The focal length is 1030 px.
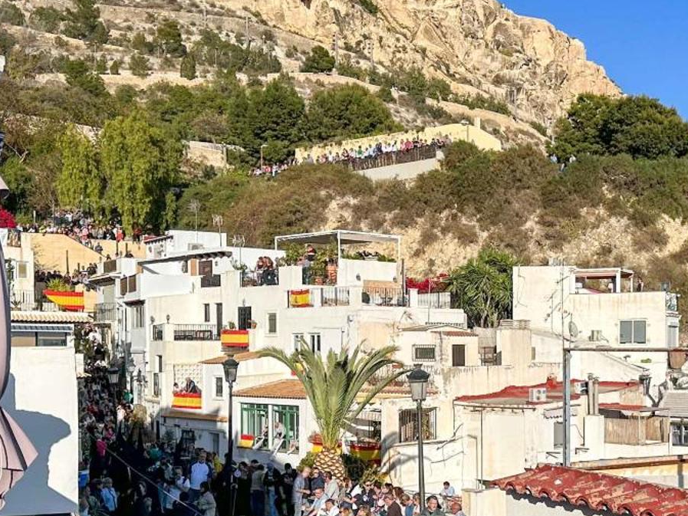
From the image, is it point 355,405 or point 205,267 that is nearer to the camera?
point 355,405

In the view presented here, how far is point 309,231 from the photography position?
6182cm

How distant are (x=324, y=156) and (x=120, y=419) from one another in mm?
47140

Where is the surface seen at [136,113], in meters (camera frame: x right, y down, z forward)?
(-13.47, -9.39, 72.40)

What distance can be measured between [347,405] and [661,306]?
1569 cm

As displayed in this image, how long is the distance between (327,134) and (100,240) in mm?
23616

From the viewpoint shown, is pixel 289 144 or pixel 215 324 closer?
pixel 215 324

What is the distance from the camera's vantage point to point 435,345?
32.8m

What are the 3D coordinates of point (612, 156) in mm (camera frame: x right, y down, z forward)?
(17496, -6678, 66662)

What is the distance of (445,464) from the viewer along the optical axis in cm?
2670

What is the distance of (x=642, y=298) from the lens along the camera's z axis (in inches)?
1454

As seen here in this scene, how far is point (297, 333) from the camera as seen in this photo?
3626 cm

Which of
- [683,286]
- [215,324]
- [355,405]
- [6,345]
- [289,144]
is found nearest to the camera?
[6,345]

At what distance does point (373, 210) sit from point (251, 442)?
1288 inches

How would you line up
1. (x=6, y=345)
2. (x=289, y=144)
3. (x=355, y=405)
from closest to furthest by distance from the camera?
(x=6, y=345), (x=355, y=405), (x=289, y=144)

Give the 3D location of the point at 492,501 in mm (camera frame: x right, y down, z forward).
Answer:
(3405, 5605, 23225)

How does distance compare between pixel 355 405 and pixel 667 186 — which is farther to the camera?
pixel 667 186

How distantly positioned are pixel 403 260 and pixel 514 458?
3329 cm

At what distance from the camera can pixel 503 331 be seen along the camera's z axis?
32.4m

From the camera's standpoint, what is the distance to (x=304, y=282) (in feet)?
129

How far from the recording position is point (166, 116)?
83.0 meters

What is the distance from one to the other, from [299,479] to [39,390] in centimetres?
1134

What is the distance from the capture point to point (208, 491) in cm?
2230
